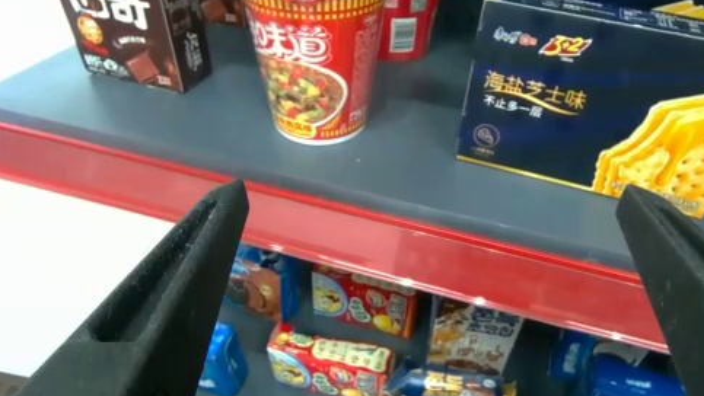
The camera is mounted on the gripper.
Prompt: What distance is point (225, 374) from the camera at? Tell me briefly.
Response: Its depth is about 58.0 cm.

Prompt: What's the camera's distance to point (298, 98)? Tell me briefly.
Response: 30.9 cm from the camera.

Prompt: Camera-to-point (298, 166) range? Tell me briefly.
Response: Maybe 31.2 cm.

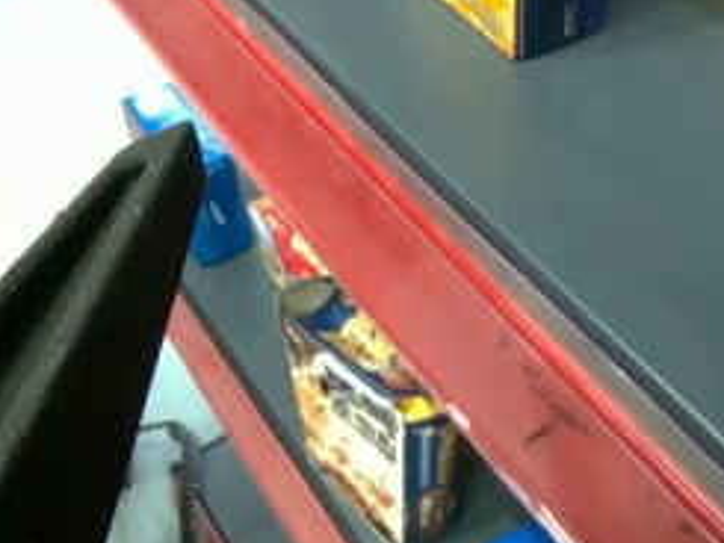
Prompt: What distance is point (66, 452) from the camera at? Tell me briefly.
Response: Its depth is about 9.0 cm.

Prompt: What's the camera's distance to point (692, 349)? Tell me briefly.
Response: 23.7 cm from the camera.

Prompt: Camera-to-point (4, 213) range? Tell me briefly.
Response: Maybe 141.3 cm.

